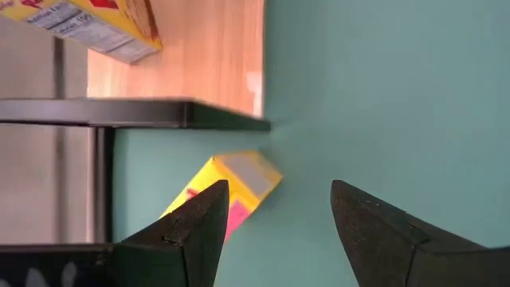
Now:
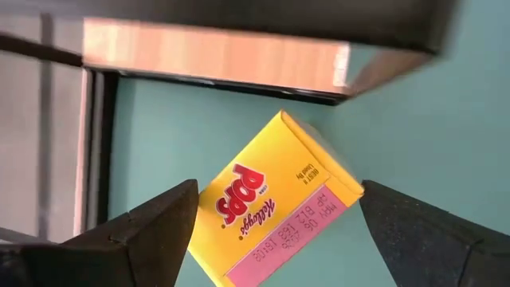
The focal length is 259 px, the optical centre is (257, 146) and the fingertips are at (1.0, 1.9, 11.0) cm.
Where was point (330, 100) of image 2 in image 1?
[266, 128]
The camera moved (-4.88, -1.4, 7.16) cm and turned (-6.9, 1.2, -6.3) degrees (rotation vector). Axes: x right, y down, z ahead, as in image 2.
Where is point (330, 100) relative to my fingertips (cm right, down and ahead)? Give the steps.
Same point in image 1: (266, 128)
Lens distortion: small
Without the rotation = (266, 128) rotated by (6.9, -1.2, 6.3) degrees = (264, 97)
Shift in x = 264 - 330 = -66 px
Pixels from centre = 264 - 257 = 7 px
Depth = (focal length * move right - pixels from centre * move ahead) / shift = (259 * (-4.88) - 7 * 7.16) / (-66) = (-1263.92 - 50.12) / (-66) = -1314.04 / (-66) = 19.9 cm
Right of the camera = (x - centre x) * depth / focal length = (330 - 257) * 19.9 / 259 = 5.6 cm
Down from the camera = (y - centre y) * depth / focal length = (100 - 146) * 19.9 / 259 = -3.5 cm
From the fingertips = (right, down, depth) - fingertips = (5.6, -3.5, 19.9) - (1.0, 1.9, 11.0) = (4.6, -5.4, 8.9) cm
Is that point where the fingertips would close? no
